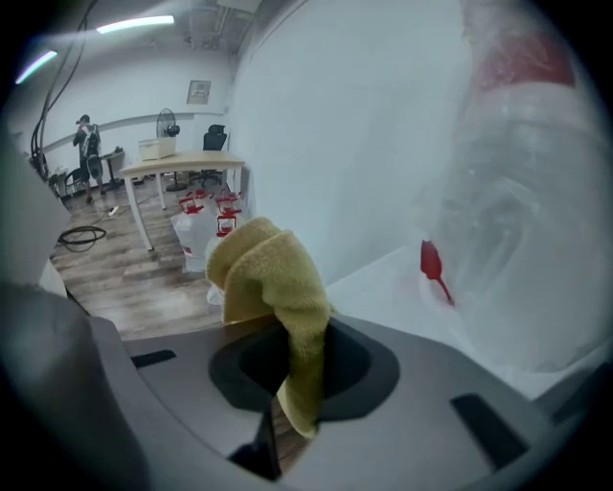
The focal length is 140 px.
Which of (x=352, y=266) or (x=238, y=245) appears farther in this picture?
(x=352, y=266)

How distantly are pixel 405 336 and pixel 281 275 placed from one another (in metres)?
0.076

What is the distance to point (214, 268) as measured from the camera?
0.085m

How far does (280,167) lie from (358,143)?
47.8cm

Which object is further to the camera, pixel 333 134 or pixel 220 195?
pixel 220 195

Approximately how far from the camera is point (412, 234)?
0.280m

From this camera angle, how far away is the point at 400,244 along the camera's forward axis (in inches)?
11.94

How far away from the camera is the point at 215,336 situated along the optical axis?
0.061 meters

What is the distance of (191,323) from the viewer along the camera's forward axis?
0.664 metres

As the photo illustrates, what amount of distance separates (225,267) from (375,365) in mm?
96

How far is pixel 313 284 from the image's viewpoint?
0.085 m

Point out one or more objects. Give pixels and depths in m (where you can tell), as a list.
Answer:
- cloth (268, 273): 0.079 m
- water dispenser (383, 278)

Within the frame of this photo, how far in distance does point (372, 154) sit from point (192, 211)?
1.016 m

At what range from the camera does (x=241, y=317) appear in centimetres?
9.4

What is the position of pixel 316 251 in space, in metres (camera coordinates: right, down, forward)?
(0.031, 0.033, 0.555)

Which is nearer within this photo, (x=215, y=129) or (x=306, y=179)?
(x=306, y=179)

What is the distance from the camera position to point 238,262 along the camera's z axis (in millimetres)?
81

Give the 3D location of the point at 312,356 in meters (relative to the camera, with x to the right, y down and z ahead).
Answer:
(0.003, 0.074, 0.081)
